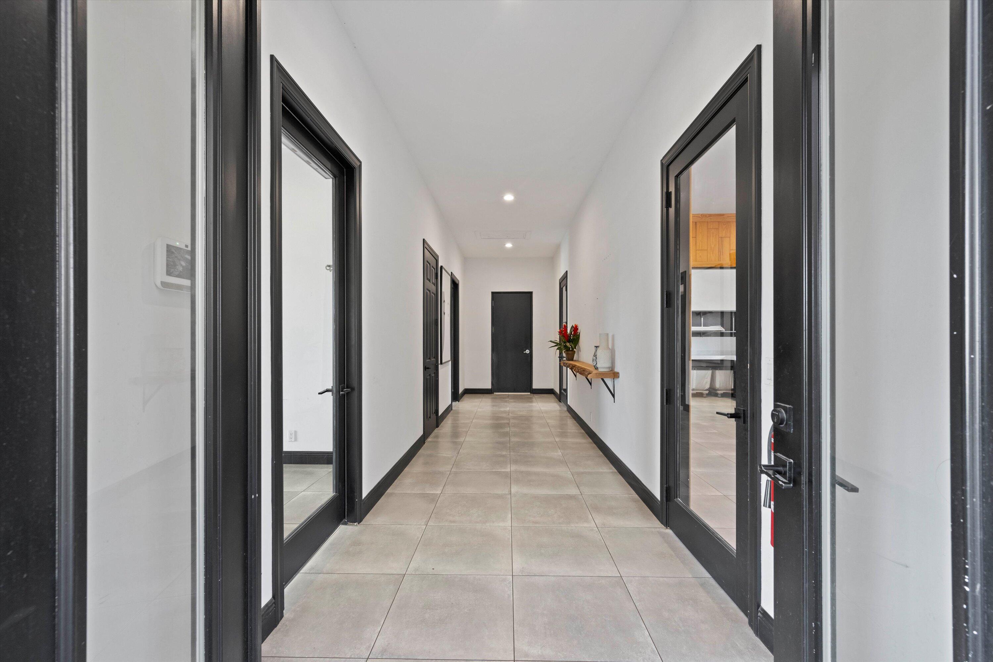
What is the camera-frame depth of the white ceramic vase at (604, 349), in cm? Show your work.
Opposite edges: (602, 332), (603, 371)
Real span across the line of sight ≈ 35.1 cm
Span in pixels = √((603 − 602)² + (371 − 332)²) = 39 px
Focal length ≈ 420 px
Distance from the camera = focal length × real span ÷ span in pixels = 420 × 35.1 ÷ 39 = 378.0 cm
